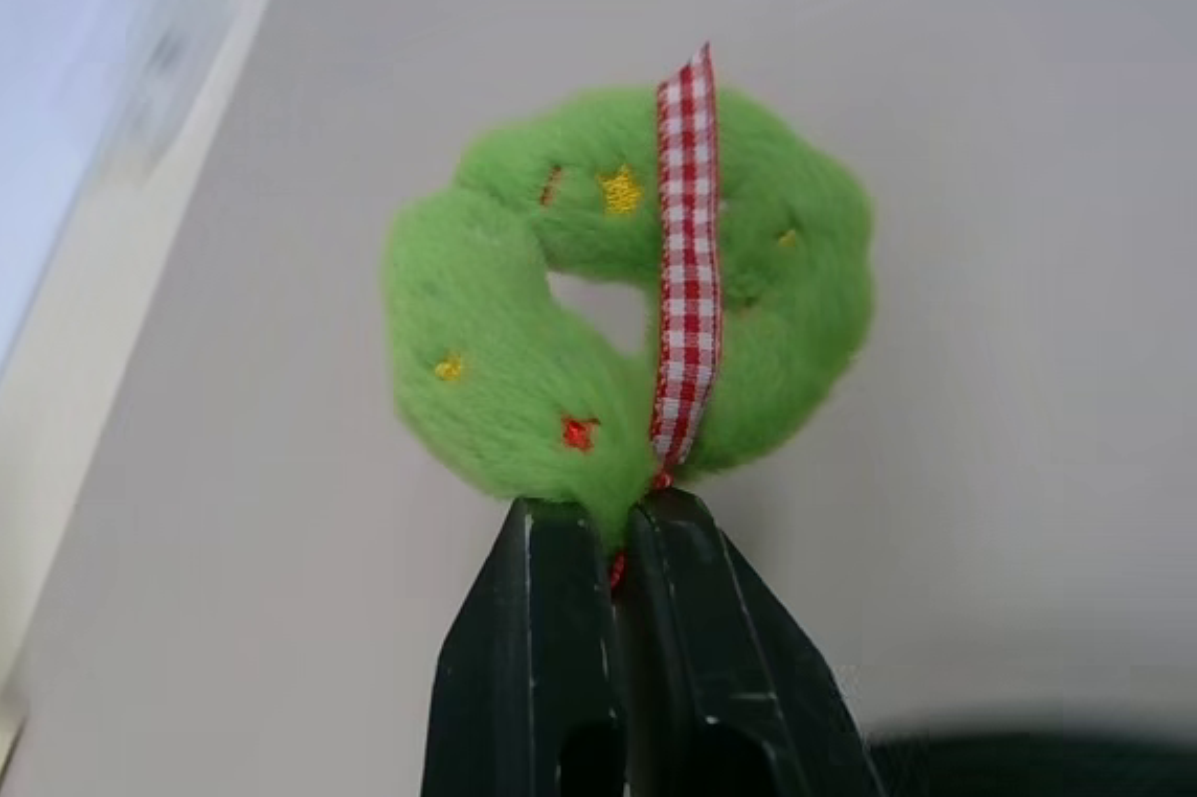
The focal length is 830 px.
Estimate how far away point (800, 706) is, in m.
0.064
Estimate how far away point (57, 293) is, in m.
0.542
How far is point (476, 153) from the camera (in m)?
0.114
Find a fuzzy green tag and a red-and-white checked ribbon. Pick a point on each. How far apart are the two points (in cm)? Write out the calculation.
Fuzzy green tag: at (488, 348), depth ≈ 9.7 cm
Red-and-white checked ribbon: at (687, 245), depth ≈ 9.8 cm
Gap across the image ≈ 2.7 cm
Depth gap = 9.8 - 9.7 = 0.1 cm
Distance = sqrt(gap across the image^2 + depth gap^2) = sqrt(2.7^2 + 0.1^2) = 2.7 cm
